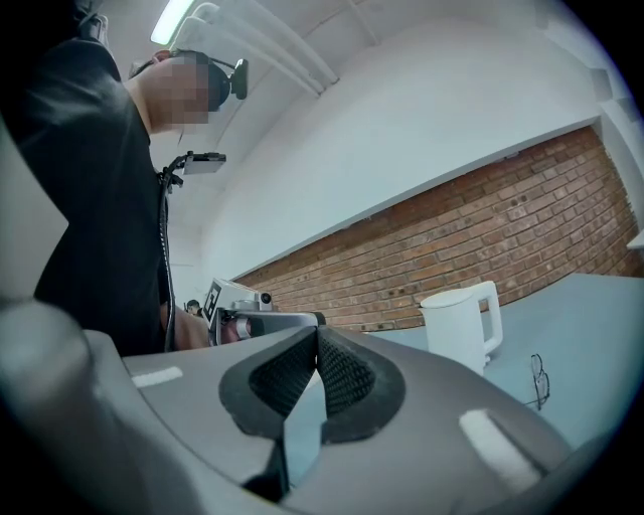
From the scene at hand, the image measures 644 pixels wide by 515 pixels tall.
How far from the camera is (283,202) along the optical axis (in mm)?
1208

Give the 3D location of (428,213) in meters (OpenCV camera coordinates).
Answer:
(0.565, -0.210, 0.692)

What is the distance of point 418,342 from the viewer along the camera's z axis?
20.60 inches

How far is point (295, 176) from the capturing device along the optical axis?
45.01 inches

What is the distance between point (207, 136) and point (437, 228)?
8.220ft

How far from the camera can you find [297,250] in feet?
4.112

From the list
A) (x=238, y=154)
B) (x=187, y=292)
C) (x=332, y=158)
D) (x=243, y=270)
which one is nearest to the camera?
(x=332, y=158)

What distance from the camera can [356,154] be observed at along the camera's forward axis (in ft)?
2.685

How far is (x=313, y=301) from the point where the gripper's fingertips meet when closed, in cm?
105.6

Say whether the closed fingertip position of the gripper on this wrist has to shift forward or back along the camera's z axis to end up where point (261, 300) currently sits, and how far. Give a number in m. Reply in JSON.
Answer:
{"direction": "forward", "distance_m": 0.110}

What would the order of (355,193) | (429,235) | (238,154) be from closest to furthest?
(429,235) < (355,193) < (238,154)

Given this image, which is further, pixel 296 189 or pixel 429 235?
pixel 296 189

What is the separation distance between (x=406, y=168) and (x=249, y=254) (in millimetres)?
1520

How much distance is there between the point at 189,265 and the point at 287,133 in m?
3.221

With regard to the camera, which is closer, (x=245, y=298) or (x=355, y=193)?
(x=245, y=298)

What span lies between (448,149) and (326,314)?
47.47 inches

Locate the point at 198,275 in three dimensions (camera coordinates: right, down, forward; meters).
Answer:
(-2.682, 0.476, 2.812)

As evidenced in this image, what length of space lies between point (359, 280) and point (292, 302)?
64.4 centimetres

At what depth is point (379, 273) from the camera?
2.748ft

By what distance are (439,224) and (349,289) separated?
2.077 ft

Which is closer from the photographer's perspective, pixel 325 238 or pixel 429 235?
pixel 429 235

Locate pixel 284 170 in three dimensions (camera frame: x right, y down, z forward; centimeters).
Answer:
(-32.5, -74.1, 124.1)

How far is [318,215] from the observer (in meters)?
0.968

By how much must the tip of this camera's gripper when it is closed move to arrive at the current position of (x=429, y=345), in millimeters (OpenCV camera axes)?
(282, 181, 198)

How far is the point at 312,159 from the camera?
1041 millimetres

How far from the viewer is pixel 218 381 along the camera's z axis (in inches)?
1.52

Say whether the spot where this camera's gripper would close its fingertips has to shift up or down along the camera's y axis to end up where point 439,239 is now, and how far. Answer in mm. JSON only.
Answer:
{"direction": "up", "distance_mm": 122}
